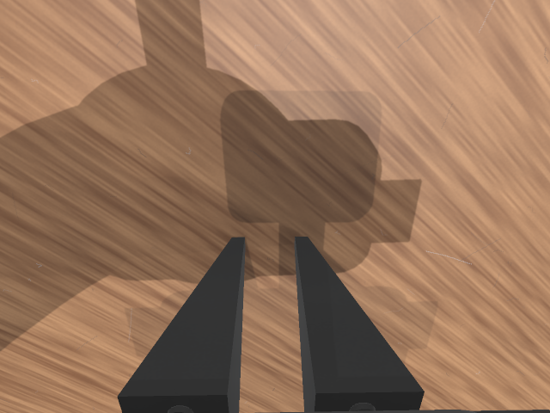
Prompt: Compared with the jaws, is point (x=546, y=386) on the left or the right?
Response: Right

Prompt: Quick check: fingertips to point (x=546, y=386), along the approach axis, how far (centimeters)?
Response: 0.6 cm

